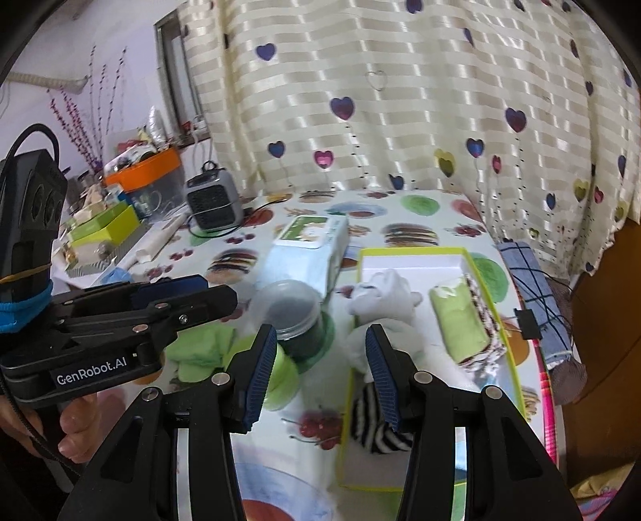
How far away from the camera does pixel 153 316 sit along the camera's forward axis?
9.2 cm

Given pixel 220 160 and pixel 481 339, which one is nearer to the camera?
pixel 481 339

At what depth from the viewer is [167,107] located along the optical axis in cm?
59.5

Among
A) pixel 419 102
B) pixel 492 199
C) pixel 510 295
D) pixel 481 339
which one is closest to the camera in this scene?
pixel 481 339

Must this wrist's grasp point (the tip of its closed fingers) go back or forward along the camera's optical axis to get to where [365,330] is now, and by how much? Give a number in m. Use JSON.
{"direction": "forward", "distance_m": 0.071}

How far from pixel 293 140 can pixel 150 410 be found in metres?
0.630

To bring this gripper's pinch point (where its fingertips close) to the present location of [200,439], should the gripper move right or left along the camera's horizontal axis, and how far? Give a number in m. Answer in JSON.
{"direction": "left", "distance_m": 0.033}

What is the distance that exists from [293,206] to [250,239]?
0.495 feet

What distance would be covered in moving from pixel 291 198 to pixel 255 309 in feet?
1.411

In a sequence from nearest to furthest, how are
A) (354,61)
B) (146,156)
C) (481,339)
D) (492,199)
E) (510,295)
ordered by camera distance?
(481,339) → (510,295) → (354,61) → (492,199) → (146,156)

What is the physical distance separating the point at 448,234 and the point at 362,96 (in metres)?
0.375

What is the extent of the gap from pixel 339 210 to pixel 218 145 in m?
0.407

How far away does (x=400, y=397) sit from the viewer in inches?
2.78

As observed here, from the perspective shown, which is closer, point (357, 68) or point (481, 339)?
point (481, 339)

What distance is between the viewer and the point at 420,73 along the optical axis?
0.391 meters

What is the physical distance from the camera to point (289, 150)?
1.901 ft

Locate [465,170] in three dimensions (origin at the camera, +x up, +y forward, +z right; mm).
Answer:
(239, 489, 357)

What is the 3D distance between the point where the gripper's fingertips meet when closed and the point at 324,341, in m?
0.141

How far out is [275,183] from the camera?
652mm

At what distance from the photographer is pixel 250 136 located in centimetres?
58.3

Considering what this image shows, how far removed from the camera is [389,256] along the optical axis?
0.326 meters

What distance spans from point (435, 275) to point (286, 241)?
8.11 inches

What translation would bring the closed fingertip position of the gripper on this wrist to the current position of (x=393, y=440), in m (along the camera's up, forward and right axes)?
(-0.089, 0.013, 0.054)

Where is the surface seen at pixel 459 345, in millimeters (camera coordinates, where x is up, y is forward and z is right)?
(-72, 195, 131)

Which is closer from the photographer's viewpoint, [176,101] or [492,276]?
[492,276]

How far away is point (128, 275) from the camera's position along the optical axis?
34.7cm

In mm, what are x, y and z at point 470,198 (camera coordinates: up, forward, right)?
(175, 517, 380)
